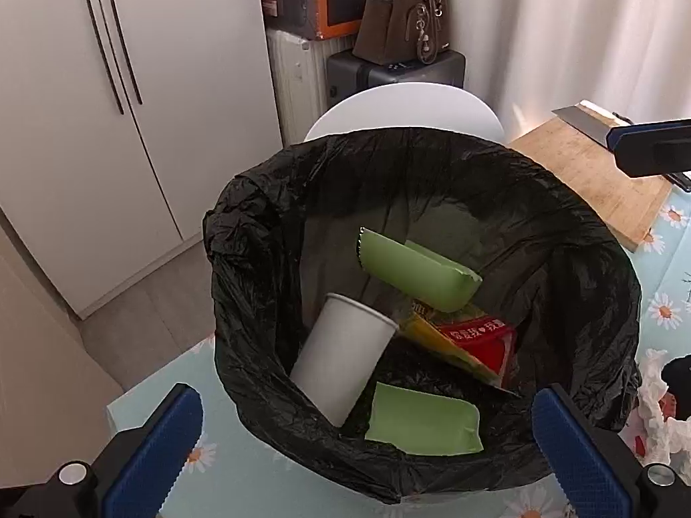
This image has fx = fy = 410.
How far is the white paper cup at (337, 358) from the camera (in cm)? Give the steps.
Actual span: about 5.7 cm
Edges: (305, 340), (370, 376)
Apparent span = sqrt((370 - 305)^2 + (376 - 340)^2) = 74 px
Distance from the camera = focal length * actual span / apparent span = 410 * 5.7 / 74 = 31.6 cm
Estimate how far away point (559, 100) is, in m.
1.08
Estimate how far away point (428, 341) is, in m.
0.32
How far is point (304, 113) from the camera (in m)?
1.34
